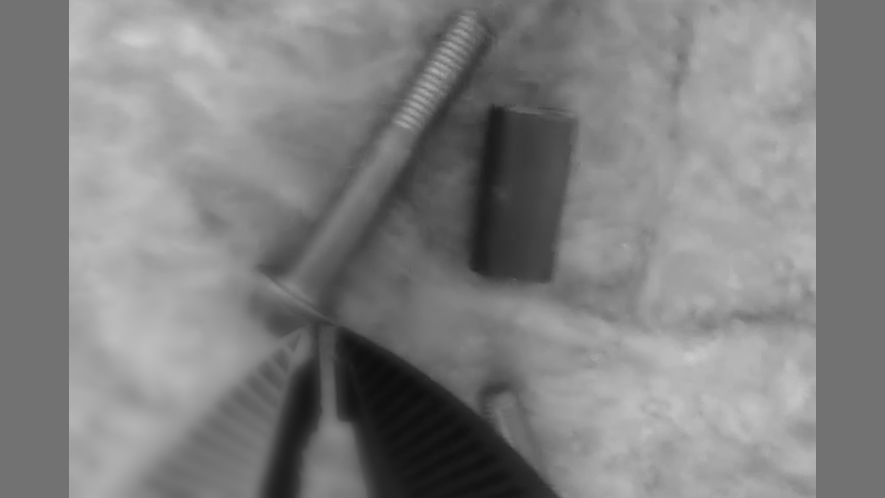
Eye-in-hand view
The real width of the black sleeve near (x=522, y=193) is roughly 19 millimeters.
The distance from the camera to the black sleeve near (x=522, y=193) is 129 millimeters.
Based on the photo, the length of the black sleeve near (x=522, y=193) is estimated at 37 millimeters.
